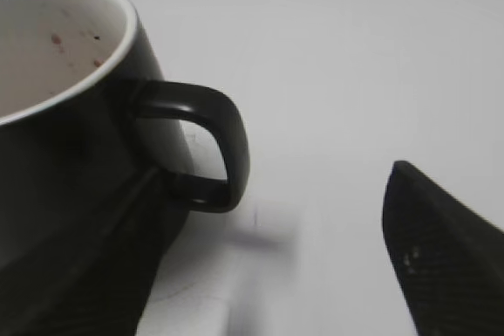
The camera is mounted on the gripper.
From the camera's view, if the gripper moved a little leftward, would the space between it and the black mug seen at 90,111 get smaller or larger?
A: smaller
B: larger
A
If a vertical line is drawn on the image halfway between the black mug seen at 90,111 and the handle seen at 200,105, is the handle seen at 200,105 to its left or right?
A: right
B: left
A
